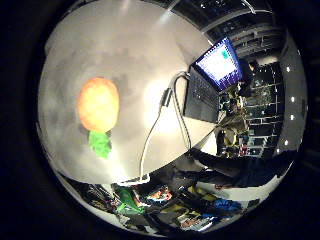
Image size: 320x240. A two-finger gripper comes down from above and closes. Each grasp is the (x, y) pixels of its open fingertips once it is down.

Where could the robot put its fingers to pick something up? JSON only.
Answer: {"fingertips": [[159, 98], [170, 103]]}

